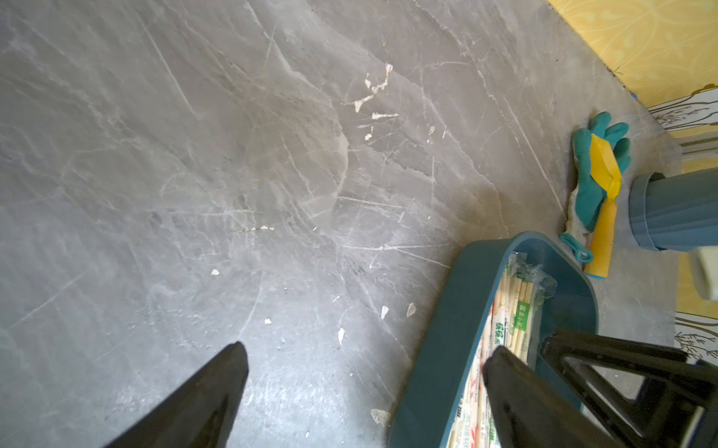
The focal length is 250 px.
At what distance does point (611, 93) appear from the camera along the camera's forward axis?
1.418 ft

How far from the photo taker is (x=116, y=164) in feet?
0.49

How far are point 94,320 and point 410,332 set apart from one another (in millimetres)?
224

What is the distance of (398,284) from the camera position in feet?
0.76

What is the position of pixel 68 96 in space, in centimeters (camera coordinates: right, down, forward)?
(-16.5, -6.4, 14.1)

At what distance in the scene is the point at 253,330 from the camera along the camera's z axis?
17.9 centimetres

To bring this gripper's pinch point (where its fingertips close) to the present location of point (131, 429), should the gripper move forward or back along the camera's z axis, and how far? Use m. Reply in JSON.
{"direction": "back", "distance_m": 0.036}

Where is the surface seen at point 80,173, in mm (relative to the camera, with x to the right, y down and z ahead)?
(-160, -24, 143)

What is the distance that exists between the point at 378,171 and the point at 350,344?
14.2 cm

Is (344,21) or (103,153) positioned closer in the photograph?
(103,153)

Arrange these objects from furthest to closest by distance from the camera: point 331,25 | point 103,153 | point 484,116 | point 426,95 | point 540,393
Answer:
point 484,116, point 426,95, point 331,25, point 103,153, point 540,393

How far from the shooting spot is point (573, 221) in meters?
0.35

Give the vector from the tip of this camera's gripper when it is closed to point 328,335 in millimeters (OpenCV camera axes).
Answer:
(-26, 38, 107)

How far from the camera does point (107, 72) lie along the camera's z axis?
14.8cm

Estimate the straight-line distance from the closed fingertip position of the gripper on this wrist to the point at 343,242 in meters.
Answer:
0.12

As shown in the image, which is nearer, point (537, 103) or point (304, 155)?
point (304, 155)

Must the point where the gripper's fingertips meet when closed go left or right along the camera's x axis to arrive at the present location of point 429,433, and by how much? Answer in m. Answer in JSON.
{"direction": "right", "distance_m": 0.050}

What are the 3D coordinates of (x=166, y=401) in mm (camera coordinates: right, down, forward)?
(-52, 46, 67)

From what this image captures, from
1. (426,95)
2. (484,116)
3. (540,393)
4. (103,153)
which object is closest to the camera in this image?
(540,393)

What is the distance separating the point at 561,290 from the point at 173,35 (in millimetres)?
407

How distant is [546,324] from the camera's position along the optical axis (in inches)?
11.51

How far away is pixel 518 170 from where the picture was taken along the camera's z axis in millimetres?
312

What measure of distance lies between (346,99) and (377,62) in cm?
5.0

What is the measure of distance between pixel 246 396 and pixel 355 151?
0.630 feet

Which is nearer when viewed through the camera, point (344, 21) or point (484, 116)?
point (344, 21)

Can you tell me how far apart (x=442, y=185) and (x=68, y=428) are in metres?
0.31

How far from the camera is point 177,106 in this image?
0.534 ft
